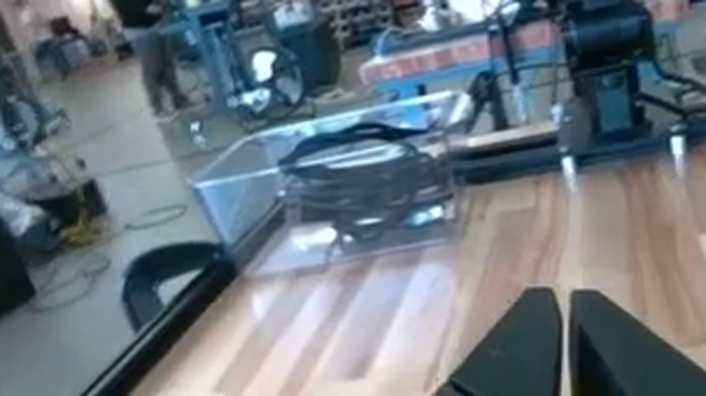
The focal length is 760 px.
From where this photo was taken, how far away is the spot at (383, 301)?
0.59 metres
camera distance: the spot at (71, 287) less than the spot at (175, 50)? Reply YES or NO.
YES
Please report the distance between the lens and the spot at (68, 119).
4.77 metres
From where the camera is, is the spot at (686, 180) the more distant one compared to the spot at (436, 17)? Reply YES or NO.
NO
i need the depth for the spot at (411, 294)
0.58 metres
Please determine how far apart the spot at (71, 287) and the spot at (68, 119) are.
1.35 metres
